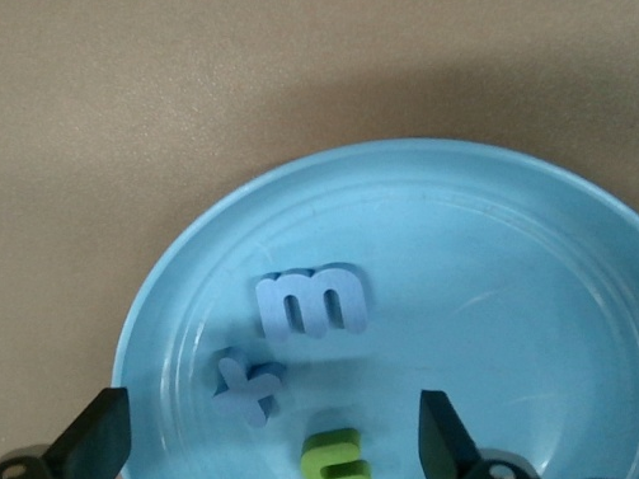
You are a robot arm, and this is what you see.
1. How far from the camera would you say the blue cross-shaped letter @ x=247, y=386 is? Roughly is fine.
7 in.
2. Distance of the blue plate @ x=529, y=303 from the lens? Roughly is fine.
The camera is 7 in from the blue plate @ x=529, y=303.
3. Determine the distance from the small green letter @ x=333, y=461 to pixel x=196, y=330. Roughly is fine.
Best guess: 3 in.
4. camera to the small green letter @ x=333, y=461 distance pls
Roughly is fine.
I'd estimate 7 in.
